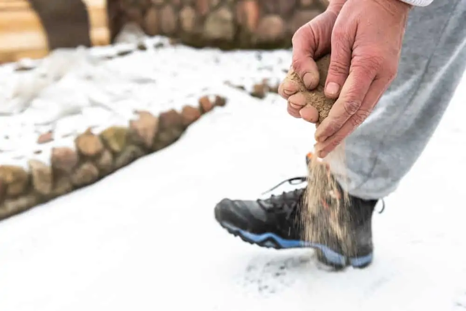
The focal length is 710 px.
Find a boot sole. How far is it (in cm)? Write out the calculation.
Location: (292, 244)
Opposite edges: (219, 223), (367, 265)
Apparent span = sqrt((367 - 219)^2 + (265 - 223)^2) = 154 px
Actual span: about 28.1 cm
Depth = focal length * actual span / apparent span = 710 * 28.1 / 154 = 129.6 cm
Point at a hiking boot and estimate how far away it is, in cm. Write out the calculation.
Location: (290, 227)
Opposite edges: (215, 210), (371, 238)
Apparent span = sqrt((371 - 215)^2 + (238 - 210)^2) = 158 px
Actual span: about 28.9 cm
Depth = focal length * actual span / apparent span = 710 * 28.9 / 158 = 129.9 cm
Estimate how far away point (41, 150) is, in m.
1.61
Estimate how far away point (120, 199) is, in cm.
156.5
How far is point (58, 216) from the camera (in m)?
1.51
